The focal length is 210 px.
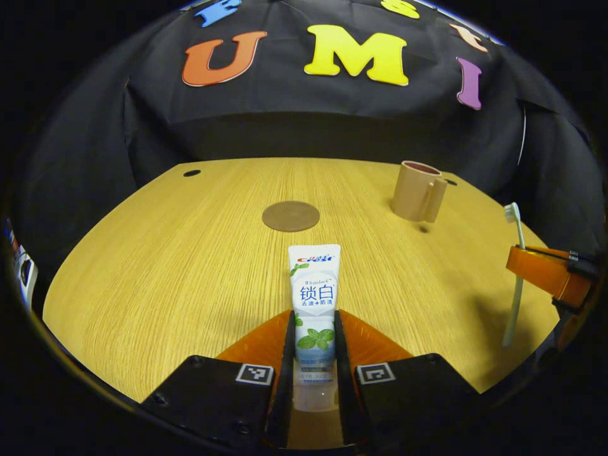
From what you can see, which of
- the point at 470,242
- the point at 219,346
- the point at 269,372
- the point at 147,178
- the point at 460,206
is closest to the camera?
the point at 269,372

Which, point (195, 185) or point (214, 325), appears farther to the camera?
point (195, 185)

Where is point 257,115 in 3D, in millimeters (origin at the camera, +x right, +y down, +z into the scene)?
(-142, -376, 501)

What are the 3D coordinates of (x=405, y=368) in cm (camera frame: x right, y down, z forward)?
(4.3, 6.9, 5.8)

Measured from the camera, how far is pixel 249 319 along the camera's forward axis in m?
0.164

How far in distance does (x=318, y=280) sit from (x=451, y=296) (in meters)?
0.173

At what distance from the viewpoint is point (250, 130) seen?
53.0 cm

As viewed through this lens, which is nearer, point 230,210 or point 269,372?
point 269,372

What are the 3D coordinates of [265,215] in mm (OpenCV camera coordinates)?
(-61, -22, 313)

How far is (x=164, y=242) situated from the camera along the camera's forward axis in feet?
0.808

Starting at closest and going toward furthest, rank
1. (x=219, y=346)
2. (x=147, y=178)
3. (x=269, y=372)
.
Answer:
(x=269, y=372) < (x=219, y=346) < (x=147, y=178)

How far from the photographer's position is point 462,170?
1.892 ft

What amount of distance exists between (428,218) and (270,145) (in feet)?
1.637

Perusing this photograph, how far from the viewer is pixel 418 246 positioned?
0.255 metres

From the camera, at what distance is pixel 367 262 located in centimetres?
23.1

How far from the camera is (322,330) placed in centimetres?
12.1

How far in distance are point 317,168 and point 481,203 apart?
489 mm

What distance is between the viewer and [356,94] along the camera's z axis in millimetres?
469

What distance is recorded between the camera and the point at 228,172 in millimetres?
485

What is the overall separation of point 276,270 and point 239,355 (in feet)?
0.450

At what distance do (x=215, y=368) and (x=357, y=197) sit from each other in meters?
0.379

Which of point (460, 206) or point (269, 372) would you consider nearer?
point (269, 372)

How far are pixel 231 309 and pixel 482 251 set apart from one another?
37.7 centimetres
